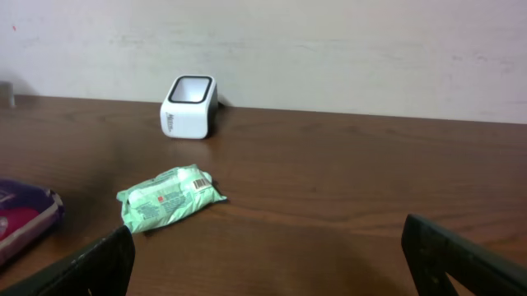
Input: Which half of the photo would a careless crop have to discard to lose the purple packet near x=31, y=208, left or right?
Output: left
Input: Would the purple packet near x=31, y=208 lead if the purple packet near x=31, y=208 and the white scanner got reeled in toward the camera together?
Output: yes
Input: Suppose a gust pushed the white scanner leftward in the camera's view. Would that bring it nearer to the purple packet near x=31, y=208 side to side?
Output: yes
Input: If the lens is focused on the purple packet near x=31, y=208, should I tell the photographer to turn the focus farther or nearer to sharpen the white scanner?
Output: farther
